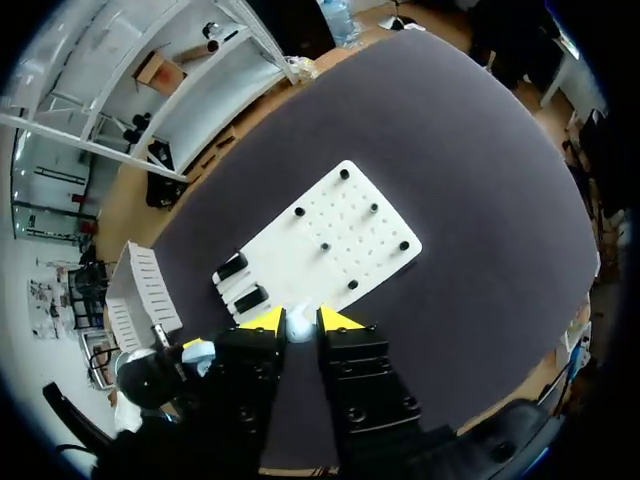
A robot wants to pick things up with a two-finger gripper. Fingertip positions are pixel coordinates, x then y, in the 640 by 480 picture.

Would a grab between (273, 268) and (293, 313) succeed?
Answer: No

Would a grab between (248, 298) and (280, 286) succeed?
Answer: No

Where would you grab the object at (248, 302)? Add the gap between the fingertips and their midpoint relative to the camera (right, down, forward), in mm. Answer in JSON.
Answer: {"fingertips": [[250, 286], [264, 310]], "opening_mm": 42, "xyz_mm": [-75, 96, 299]}

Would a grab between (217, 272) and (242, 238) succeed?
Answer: No

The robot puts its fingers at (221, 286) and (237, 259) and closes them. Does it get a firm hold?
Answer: No

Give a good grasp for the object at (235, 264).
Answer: [[229, 255], [242, 278]]

